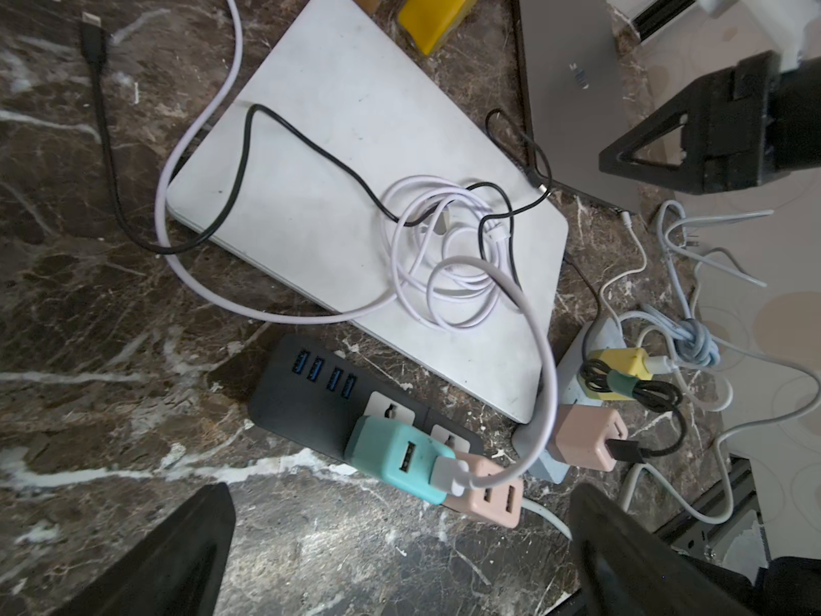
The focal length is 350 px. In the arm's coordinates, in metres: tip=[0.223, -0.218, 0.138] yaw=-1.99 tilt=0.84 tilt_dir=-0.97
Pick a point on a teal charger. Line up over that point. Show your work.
Teal charger: pixel (396, 458)
Spot straight below the gripper: (285, 442)
Error right in the image: about 0.033 m
Error up in the image: about -0.001 m
Image right, in the arm's axes = (cos(yaw), sin(yaw)) = (cos(-1.99), sin(-1.99)) = (-0.407, -0.913)
Image up, in the arm's axes = (-sin(yaw), cos(yaw)) = (0.913, -0.407)
Move = error right * image right + error up * image up = 0.033 * (-0.407, -0.913) + (-0.001) * (0.913, -0.407) = (-0.014, -0.030) m
Target = tip + move = (0.223, -0.218) + (-0.014, -0.030) = (0.209, -0.248) m
Length of the move = sqrt((-0.014)^2 + (-0.030)^2) = 0.033 m
Lined up before the move (within 0.02 m)? 0.033 >= 0.02, so no
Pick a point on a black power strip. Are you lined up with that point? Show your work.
Black power strip: pixel (307, 395)
Spot straight below the gripper: (285, 442)
Error right in the image: about 0.003 m
Error up in the image: about 0.025 m
Image right, in the arm's axes = (cos(yaw), sin(yaw)) = (cos(-1.99), sin(-1.99)) = (-0.407, -0.913)
Image up, in the arm's axes = (-sin(yaw), cos(yaw)) = (0.913, -0.407)
Move = error right * image right + error up * image up = 0.003 * (-0.407, -0.913) + 0.025 * (0.913, -0.407) = (0.022, -0.013) m
Target = tip + move = (0.223, -0.218) + (0.022, -0.013) = (0.245, -0.231) m
Length of the move = sqrt(0.022^2 + (-0.013)^2) = 0.026 m
Lined up (within 0.02 m)? 0.026 >= 0.02, so no
